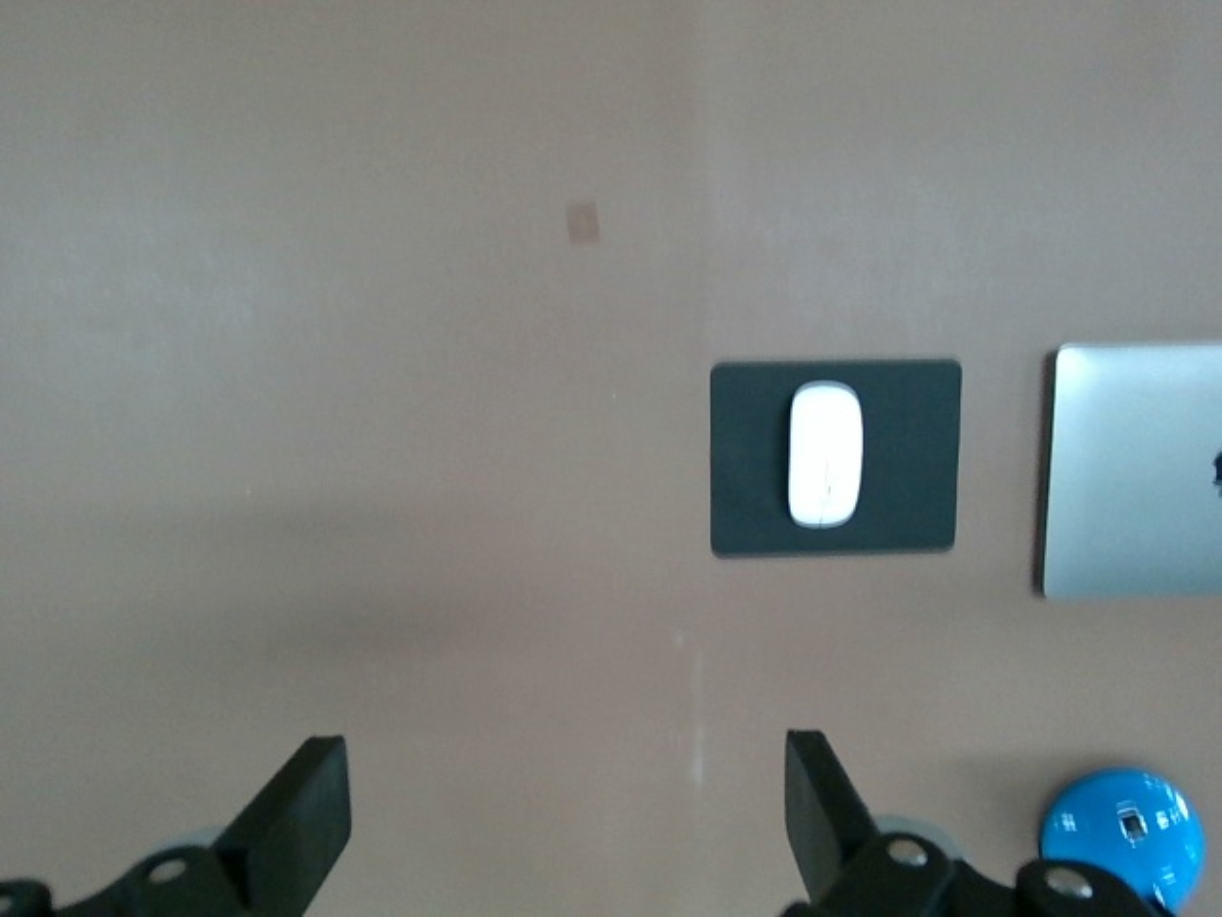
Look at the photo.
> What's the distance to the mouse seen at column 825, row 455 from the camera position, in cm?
60.4
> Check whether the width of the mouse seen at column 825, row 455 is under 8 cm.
Yep.
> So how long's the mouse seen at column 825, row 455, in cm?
12.2
